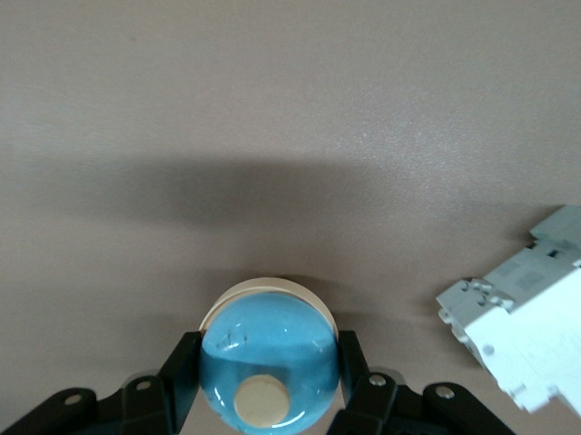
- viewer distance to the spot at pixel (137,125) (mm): 166
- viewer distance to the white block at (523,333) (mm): 129
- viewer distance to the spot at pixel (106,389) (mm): 185
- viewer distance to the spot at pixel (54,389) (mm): 188
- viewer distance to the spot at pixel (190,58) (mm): 160
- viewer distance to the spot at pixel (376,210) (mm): 161
